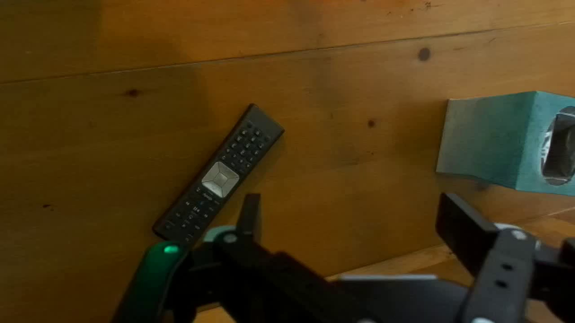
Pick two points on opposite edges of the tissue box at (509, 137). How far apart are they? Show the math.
True size ≈ 10.8 cm
Endpoints: (505, 186), (513, 93)
Apparent size = √((513 − 505)² + (186 − 93)²) = 93 px
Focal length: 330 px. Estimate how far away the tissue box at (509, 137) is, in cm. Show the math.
Distance = focal length × true size ÷ apparent size = 330 × 10.8 ÷ 93 = 38.3 cm
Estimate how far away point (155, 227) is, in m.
0.388
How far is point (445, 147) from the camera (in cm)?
47.8
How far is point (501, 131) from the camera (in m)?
0.393
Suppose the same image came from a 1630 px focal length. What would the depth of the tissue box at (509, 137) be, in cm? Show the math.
Distance = focal length × true size ÷ apparent size = 1630 × 10.8 ÷ 93 = 189.3 cm
